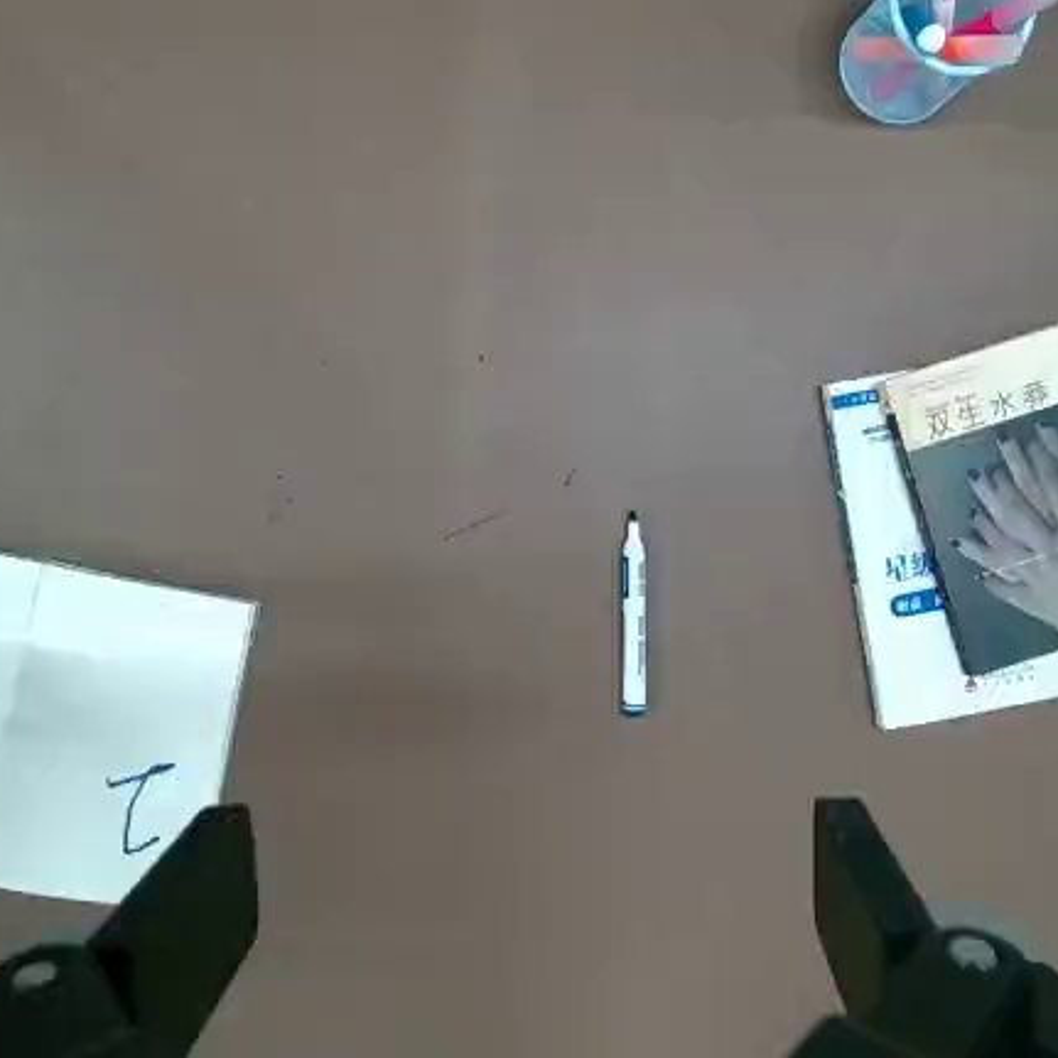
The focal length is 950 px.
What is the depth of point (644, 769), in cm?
64.5
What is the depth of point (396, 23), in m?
0.63
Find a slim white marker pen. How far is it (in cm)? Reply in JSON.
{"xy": [632, 556], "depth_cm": 63.8}
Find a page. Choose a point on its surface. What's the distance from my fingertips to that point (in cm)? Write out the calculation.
Where the fingertips would meet: at (542, 806), depth ~ 15.6 cm
Page: at (131, 678), depth ~ 61.9 cm
Forward = object depth - fingertip depth = 61.9 - 15.6 = 46.3 cm
Right of the fingertips ~ -29.5 cm
Down from the fingertips ~ 8.0 cm
Total distance = sqrt(forward**2 + right**2 + down**2) = sqrt(46.3**2 + (-29.5)**2 + 8.0**2) = 55.5 cm
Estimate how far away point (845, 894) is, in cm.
11.8
